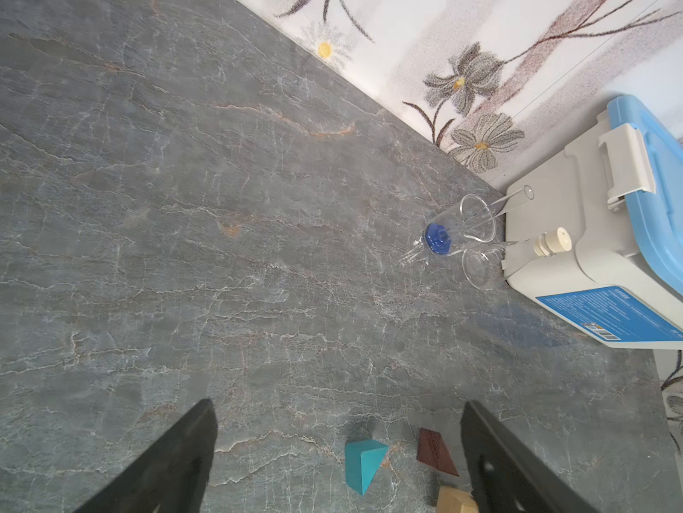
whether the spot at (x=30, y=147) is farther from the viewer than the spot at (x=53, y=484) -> Yes.
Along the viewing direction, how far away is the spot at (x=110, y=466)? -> 189 millimeters.
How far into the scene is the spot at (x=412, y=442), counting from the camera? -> 296 millimeters.
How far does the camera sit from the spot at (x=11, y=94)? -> 219 millimeters.
